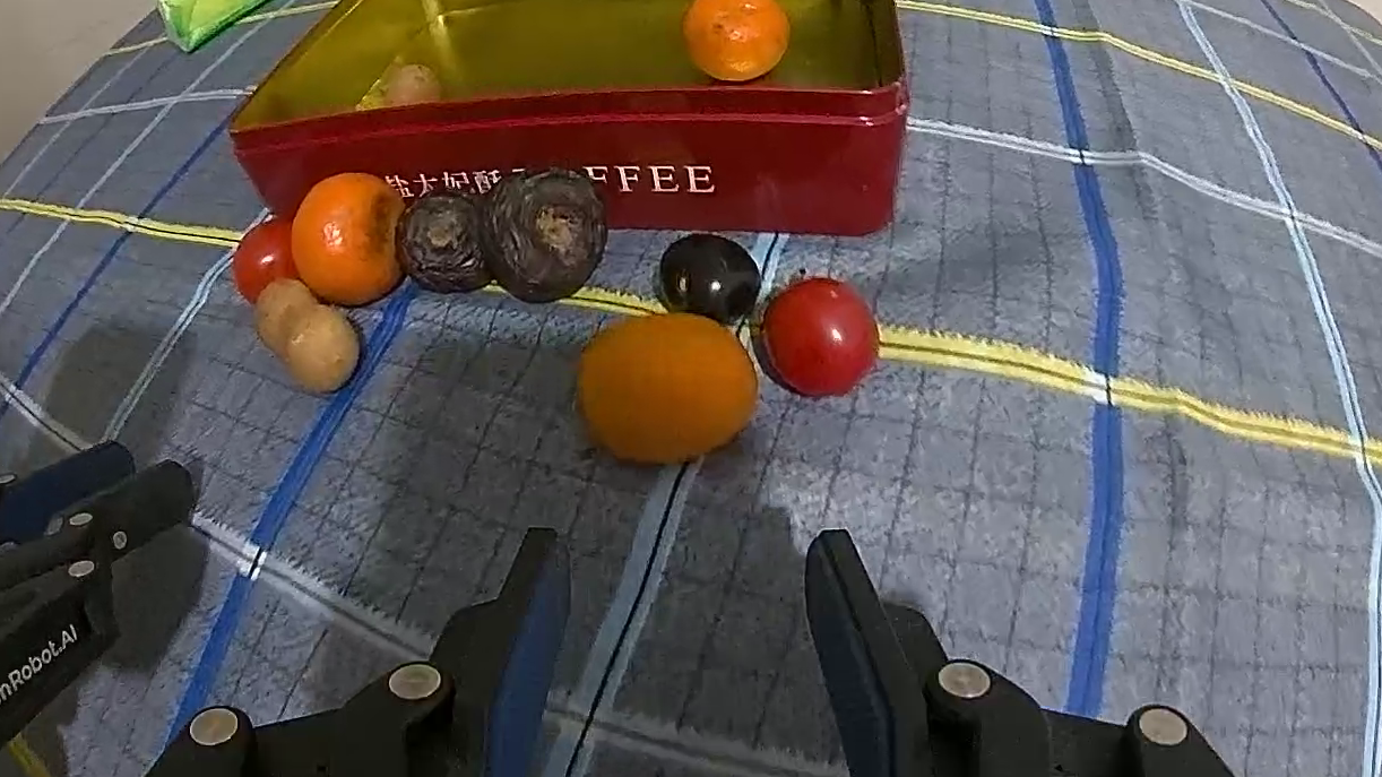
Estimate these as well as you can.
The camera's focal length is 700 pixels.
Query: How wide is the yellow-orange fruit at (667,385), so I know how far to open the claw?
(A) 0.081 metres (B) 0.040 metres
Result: B
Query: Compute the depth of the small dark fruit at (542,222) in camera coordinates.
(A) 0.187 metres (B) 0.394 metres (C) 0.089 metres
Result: A
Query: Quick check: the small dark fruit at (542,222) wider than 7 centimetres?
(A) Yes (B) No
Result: B
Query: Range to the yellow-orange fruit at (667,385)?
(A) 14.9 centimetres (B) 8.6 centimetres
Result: A
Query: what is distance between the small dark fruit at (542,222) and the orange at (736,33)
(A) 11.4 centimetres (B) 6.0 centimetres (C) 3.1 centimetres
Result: A
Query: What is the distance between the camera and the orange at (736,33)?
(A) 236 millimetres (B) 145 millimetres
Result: A
